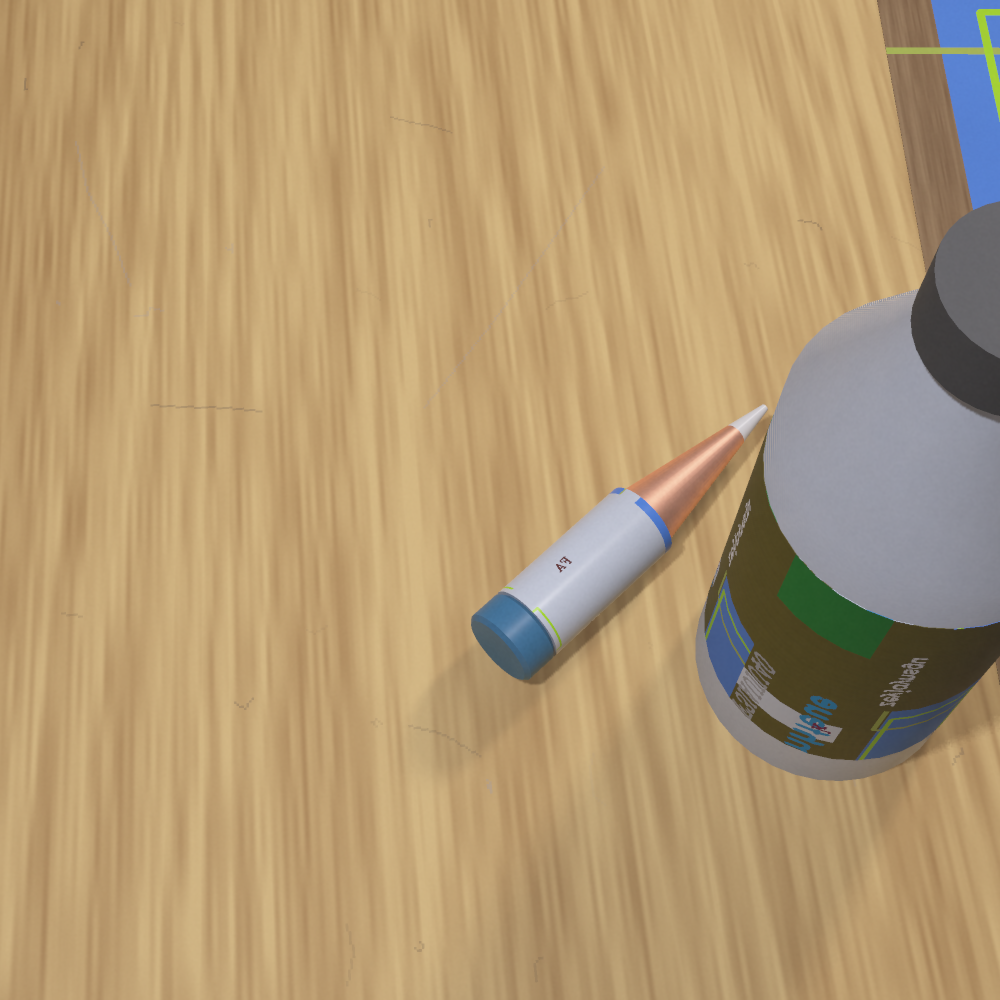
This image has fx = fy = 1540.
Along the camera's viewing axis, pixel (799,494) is 255 mm out.
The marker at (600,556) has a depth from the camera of 340 mm.
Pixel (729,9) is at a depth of 441 mm.
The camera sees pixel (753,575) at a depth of 289 mm.
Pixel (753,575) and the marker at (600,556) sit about 57 mm from each other.
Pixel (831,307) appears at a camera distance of 394 mm.
